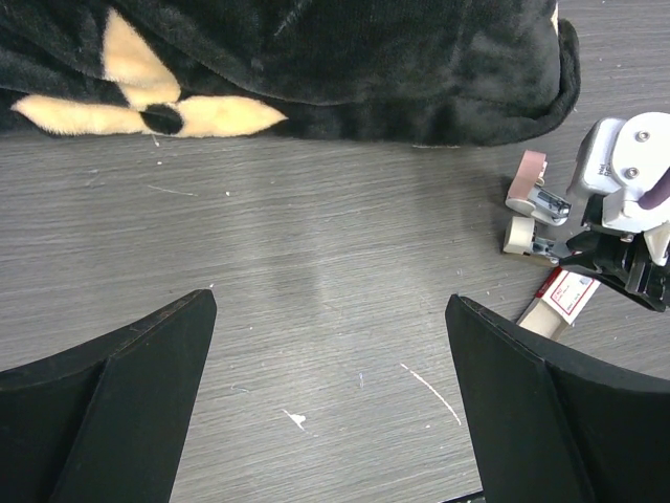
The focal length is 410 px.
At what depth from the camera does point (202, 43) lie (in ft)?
0.717

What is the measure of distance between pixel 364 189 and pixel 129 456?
285mm

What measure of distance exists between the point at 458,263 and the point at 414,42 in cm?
19.0

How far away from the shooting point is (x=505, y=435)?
9.9 cm

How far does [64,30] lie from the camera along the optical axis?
20.6 centimetres

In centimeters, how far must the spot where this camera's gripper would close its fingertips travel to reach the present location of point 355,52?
16.5

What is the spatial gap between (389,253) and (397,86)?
0.134 meters

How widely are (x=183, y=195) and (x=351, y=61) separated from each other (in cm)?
16.1

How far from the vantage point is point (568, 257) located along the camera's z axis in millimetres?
330

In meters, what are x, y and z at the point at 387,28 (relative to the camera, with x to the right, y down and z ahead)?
(0.030, -0.127, 0.232)

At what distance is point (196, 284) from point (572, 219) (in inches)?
13.54

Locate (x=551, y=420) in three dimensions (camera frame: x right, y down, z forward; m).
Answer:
(0.042, 0.032, 0.078)

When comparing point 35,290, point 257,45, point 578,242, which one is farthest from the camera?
point 578,242

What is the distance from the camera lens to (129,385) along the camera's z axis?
0.088m

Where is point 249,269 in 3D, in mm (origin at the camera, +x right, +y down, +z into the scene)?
(-67, 13, 326)

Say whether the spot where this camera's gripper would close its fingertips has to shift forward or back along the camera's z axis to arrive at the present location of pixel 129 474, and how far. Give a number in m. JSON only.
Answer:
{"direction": "back", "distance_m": 0.061}

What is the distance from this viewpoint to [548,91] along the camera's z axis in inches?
11.95

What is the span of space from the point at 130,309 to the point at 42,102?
14.9 cm

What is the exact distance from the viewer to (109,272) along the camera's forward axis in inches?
11.99

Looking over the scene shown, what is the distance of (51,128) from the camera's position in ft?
0.851

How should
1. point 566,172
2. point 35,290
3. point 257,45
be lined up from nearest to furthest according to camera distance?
point 257,45 → point 35,290 → point 566,172

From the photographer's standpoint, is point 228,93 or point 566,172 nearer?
point 228,93

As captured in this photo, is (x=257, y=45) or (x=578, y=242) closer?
(x=257, y=45)

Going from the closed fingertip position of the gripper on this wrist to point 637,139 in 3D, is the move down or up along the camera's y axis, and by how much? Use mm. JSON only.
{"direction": "up", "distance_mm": 72}

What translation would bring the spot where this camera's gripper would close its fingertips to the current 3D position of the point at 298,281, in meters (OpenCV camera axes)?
(-0.027, 0.006, 0.184)

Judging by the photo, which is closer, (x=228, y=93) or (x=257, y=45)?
(x=257, y=45)

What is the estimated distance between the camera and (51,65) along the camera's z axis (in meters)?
0.221
